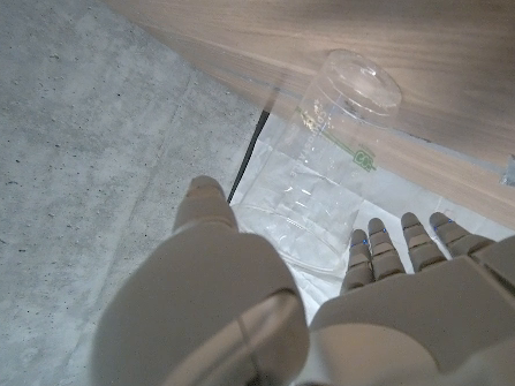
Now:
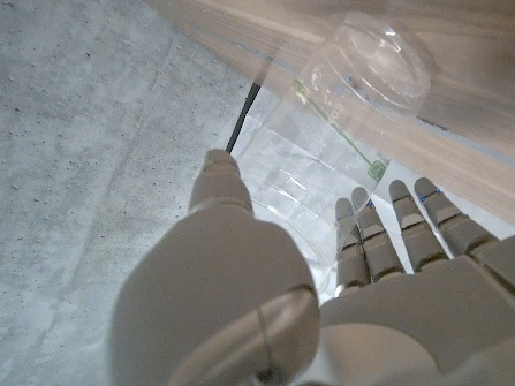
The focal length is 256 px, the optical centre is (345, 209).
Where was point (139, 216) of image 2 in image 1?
[159, 238]
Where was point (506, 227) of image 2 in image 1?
[502, 230]
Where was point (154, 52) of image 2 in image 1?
[175, 88]
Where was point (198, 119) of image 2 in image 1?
[213, 146]
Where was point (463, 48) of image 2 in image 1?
[424, 78]
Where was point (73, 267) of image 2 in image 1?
[98, 289]
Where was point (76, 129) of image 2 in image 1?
[106, 160]
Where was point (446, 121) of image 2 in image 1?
[428, 134]
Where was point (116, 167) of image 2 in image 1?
[139, 193]
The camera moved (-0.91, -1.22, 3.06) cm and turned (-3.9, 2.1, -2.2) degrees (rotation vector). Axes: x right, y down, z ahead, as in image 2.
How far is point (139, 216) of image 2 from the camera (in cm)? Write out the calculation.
Same point in image 1: (159, 238)
Lens distortion: small
With the camera's turn undone = (159, 238) rotated by (3.9, -2.1, 2.2) degrees = (144, 214)
Disparity in x = 144 − 139 = 5 px, too small to triangulate
Depth by eye ≈ 78.9 cm
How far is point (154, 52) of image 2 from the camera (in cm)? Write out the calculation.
Same point in image 1: (175, 88)
Lens distortion: small, but non-square pixels can throw off triangulation
Depth by eye ≈ 63.3 cm
